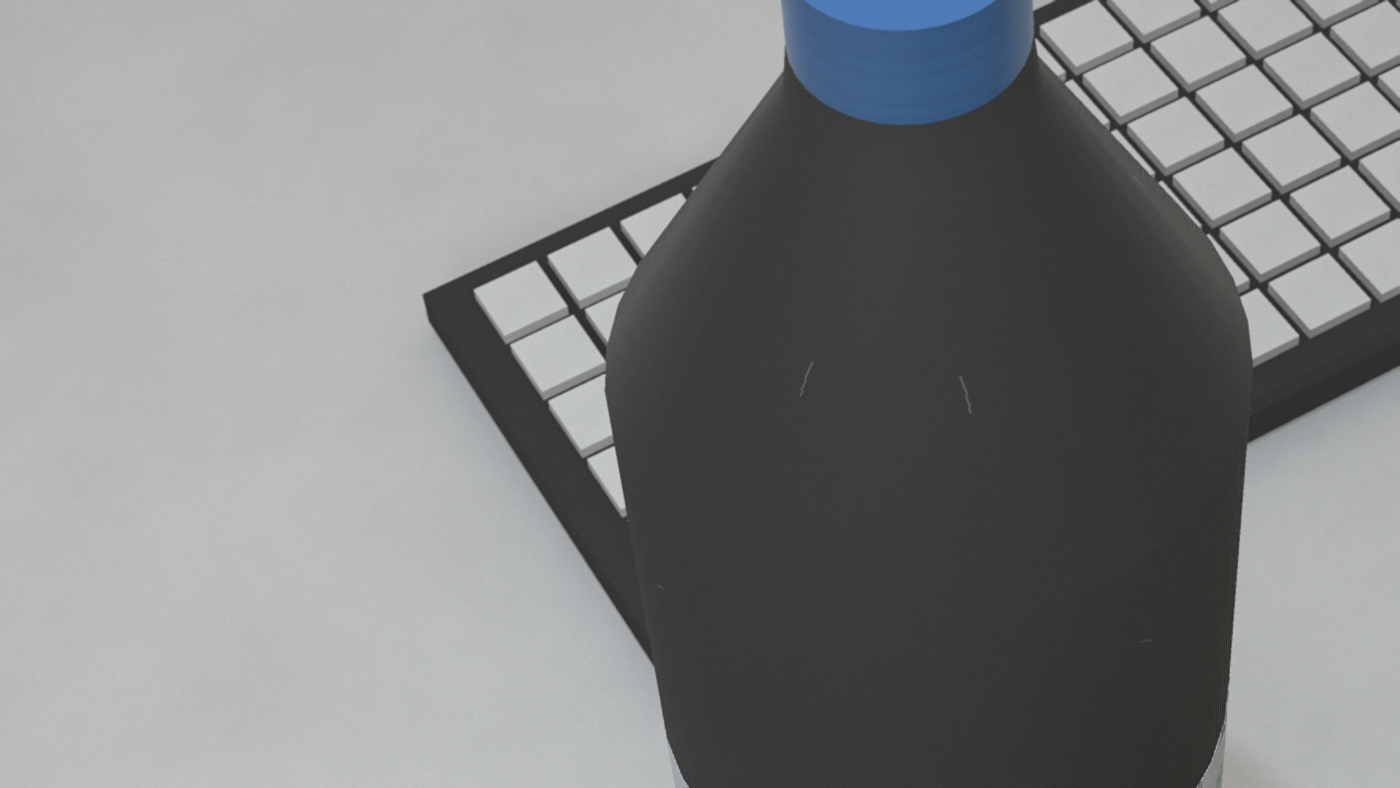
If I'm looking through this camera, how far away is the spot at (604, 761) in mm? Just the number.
678
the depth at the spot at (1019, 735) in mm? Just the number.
436
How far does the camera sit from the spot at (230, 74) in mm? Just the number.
811
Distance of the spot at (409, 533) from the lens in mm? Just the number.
719
